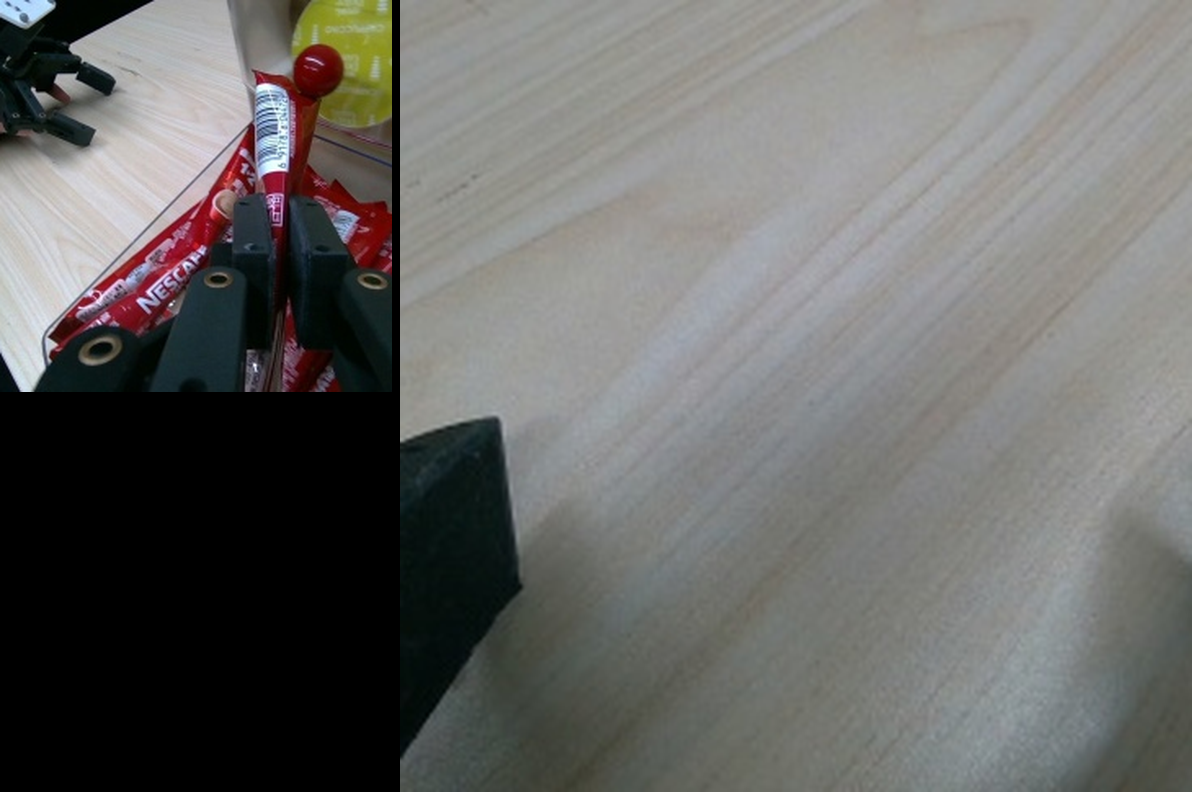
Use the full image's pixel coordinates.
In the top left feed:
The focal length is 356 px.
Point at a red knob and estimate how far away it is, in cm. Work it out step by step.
Location: (317, 69)
Opposite edges: (300, 53), (333, 87)
Size in the image = √((333 - 300)² + (87 - 53)²) = 47 px
Physical size ≈ 1.6 cm
Depth = focal length × physical size / size in the image = 356 × 1.6 / 47 = 12.1 cm
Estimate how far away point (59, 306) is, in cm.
23.8
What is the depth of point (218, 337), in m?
0.05
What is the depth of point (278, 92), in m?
0.11
